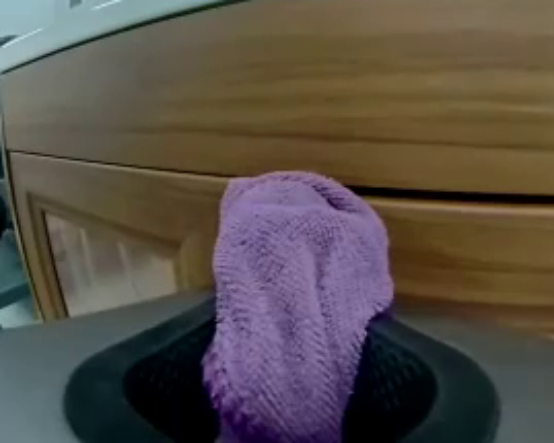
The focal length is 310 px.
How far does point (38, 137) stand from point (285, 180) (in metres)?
0.22

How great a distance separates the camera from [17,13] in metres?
2.21

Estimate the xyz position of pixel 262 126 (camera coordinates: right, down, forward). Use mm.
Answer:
(-6, -35, 112)

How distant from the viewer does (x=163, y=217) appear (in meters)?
0.15

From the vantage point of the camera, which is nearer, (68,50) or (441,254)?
(441,254)

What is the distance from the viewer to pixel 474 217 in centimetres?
9.0

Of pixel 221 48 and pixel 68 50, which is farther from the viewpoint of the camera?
pixel 68 50

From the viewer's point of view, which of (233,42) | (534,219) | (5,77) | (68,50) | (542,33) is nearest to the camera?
(542,33)

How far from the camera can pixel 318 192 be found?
102 millimetres

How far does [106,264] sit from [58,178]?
0.07 m

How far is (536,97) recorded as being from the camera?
0.07 metres

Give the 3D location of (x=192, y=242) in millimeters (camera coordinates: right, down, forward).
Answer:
(-40, 11, 149)

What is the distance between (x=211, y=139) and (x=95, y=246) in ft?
0.48

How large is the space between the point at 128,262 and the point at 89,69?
0.399 ft

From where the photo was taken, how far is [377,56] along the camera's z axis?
8.5 cm

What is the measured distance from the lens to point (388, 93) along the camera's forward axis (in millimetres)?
89

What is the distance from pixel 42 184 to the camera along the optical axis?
21.9cm

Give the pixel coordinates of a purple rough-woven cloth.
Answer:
[293, 297]
